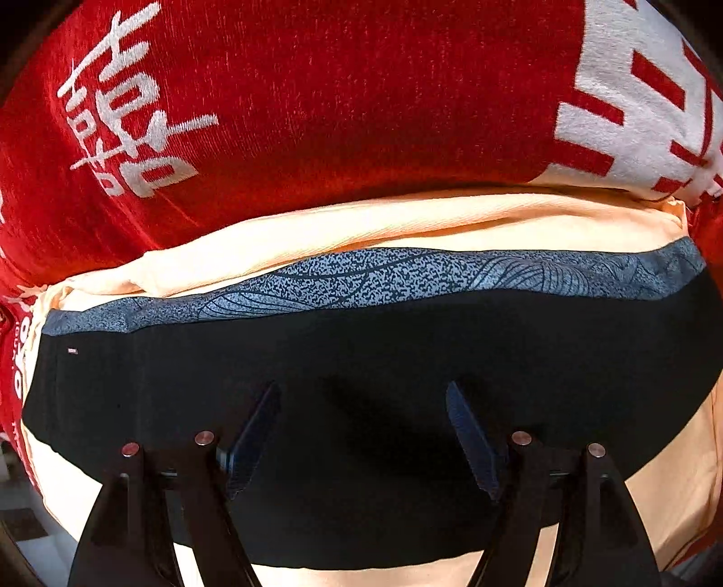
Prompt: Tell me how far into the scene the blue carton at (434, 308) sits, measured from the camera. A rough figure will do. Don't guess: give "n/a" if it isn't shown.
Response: n/a

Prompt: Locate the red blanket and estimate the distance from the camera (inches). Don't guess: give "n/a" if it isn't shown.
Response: (339, 90), 4 inches

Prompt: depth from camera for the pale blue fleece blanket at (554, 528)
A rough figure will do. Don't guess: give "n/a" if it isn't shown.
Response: n/a

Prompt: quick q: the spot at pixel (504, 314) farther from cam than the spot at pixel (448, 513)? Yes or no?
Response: Yes.

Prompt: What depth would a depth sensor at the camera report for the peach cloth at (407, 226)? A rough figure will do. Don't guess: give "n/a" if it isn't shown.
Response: Approximately 6 inches.

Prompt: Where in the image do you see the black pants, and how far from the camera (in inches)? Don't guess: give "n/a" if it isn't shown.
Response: (362, 361), 6 inches

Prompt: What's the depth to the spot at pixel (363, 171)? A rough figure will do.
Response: Approximately 6 inches.

